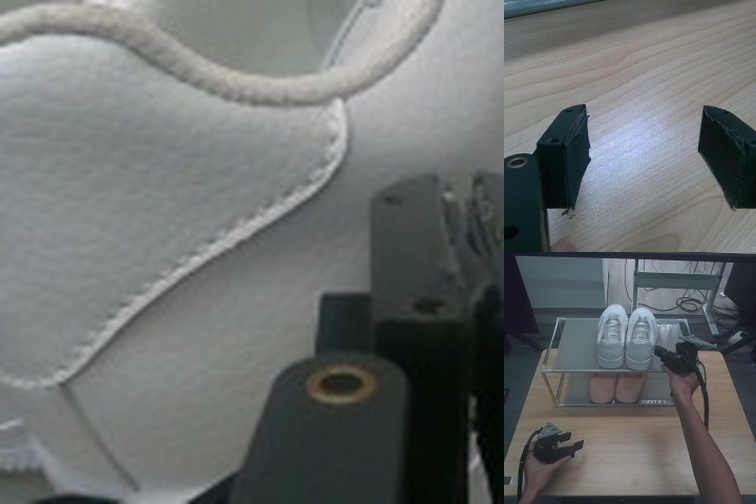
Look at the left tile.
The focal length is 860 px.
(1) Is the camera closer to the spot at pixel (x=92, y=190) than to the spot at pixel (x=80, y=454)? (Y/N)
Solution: Y
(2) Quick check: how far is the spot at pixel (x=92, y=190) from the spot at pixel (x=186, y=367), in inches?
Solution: Approximately 1.0 in
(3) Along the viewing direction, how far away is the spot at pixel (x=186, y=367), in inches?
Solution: Approximately 4.1 in
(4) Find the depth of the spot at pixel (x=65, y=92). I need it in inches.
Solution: Approximately 3.5 in
